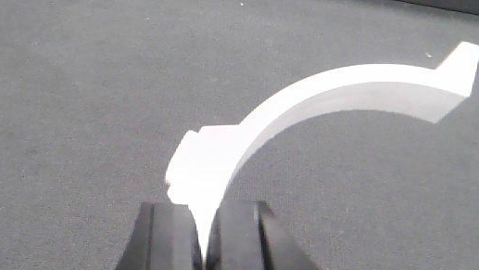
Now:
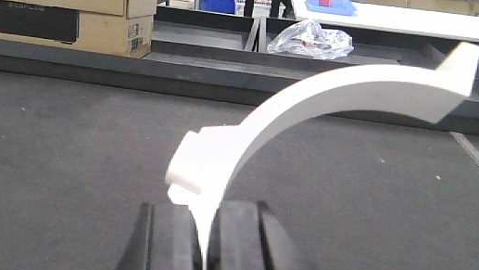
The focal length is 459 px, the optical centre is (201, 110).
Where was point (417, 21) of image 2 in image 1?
out of view
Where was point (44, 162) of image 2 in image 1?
[22, 46]
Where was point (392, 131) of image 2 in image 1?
[442, 17]
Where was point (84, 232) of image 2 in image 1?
[70, 138]
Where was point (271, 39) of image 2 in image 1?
out of view
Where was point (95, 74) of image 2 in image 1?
out of view
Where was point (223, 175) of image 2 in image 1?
moved
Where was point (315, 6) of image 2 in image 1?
out of view
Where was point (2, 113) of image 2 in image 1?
out of view
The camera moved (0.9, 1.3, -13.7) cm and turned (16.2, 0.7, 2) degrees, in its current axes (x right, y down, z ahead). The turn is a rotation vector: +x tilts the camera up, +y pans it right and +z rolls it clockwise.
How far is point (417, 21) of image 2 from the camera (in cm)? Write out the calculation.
Match in image 1: out of view, so can't triangulate
Depth by eye ≈ 215.7 cm
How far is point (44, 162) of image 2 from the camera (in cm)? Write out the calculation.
Match in image 1: (22, 46)
Lens distortion: small
Corrected for the turn = (22, 46) rotated by (-16.2, -0.7, -2) degrees = (15, 183)
Disparity in x = 15 - 44 = -29 px
Pixels from centre = 15 - 201 = -186 px
Depth = (focal length × move right - pixels from centre × move ahead) / disparity = (459 × 0.9 - (-186) × (-13.7)) / (-29) = (413.1 - 2548.2) / (-29) = -2135.1 / (-29) = 73.6 cm
